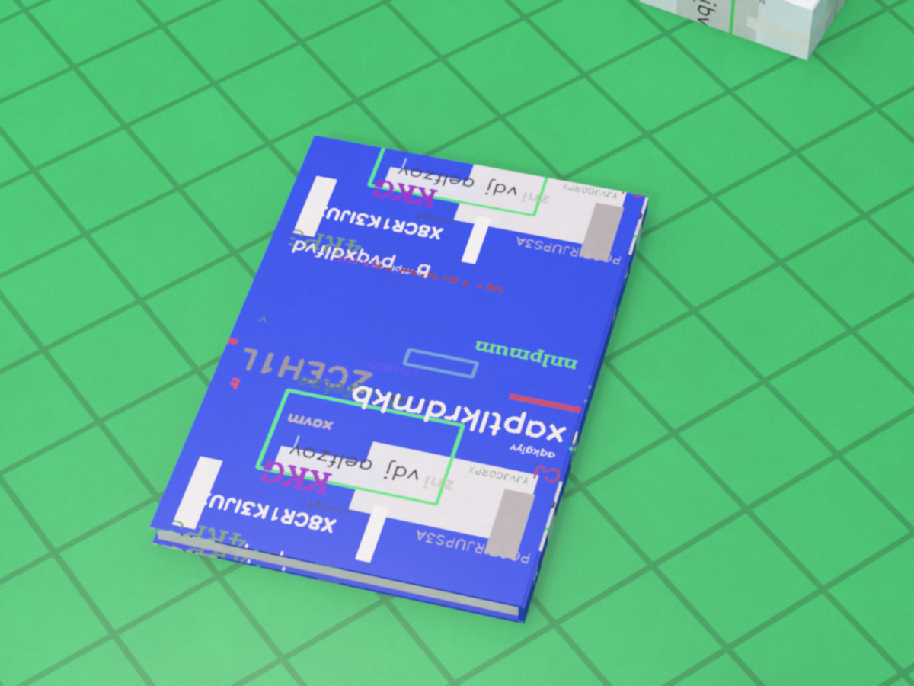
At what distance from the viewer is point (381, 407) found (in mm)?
904

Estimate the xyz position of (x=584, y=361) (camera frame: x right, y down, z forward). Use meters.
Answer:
(0.044, 0.007, 0.916)

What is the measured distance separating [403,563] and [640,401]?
0.11 meters

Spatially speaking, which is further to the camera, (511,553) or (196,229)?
(196,229)

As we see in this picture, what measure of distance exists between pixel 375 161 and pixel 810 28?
17.7cm

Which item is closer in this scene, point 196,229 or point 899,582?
point 899,582

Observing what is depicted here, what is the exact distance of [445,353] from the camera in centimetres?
91.9

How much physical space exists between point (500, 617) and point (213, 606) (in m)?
0.10

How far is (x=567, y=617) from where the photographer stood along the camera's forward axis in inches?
33.84

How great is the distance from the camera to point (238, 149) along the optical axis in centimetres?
99.9

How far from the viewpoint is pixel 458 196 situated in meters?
0.97

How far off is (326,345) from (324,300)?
2.1cm

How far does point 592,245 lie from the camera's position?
95.1cm

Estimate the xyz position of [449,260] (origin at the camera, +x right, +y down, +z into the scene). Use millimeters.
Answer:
(-3, -30, 947)

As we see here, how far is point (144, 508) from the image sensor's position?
0.89 meters

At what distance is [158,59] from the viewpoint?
1031 millimetres
